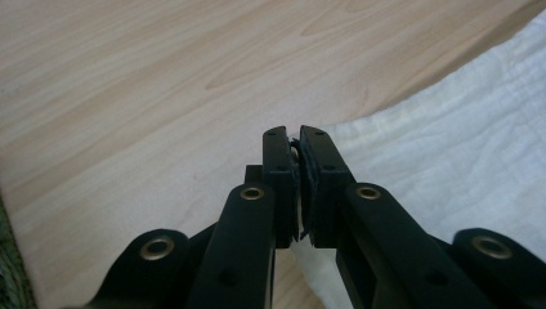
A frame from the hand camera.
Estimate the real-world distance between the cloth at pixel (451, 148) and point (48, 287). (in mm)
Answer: 231
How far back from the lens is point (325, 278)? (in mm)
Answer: 131
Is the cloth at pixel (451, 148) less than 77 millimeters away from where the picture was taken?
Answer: no
